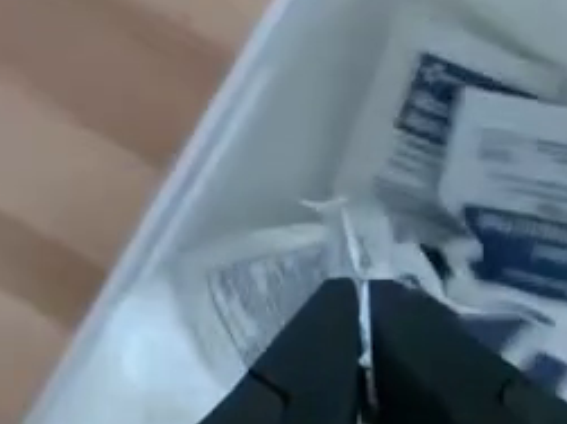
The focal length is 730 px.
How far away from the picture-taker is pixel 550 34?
0.162m

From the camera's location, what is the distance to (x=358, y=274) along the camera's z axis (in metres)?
0.164

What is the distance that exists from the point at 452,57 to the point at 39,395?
127mm

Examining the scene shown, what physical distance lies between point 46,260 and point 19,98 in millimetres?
39

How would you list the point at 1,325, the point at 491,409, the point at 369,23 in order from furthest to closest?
the point at 1,325, the point at 369,23, the point at 491,409

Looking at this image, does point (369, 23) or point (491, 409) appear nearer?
point (491, 409)

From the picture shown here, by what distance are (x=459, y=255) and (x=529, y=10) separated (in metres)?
0.058

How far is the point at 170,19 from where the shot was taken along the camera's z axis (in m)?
0.173

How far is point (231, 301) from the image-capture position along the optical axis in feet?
0.542

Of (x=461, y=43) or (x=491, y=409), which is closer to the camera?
(x=491, y=409)

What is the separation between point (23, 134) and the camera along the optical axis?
6.85 inches

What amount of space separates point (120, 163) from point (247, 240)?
38mm

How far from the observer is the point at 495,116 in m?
0.165

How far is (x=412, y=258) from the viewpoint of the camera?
0.168 metres

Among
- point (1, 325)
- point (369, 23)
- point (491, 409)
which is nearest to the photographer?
point (491, 409)

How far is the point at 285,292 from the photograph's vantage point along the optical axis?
0.165 metres

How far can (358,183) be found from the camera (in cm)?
16.9

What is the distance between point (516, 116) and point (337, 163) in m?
0.042

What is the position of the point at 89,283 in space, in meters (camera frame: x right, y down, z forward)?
(-0.047, 0.017, 0.179)

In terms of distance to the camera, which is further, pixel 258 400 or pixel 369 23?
pixel 369 23

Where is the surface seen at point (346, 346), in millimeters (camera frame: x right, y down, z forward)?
(7, 15, 82)

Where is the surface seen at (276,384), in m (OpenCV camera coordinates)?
(-0.001, 0.017, 0.072)

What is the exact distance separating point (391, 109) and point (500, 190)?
31mm
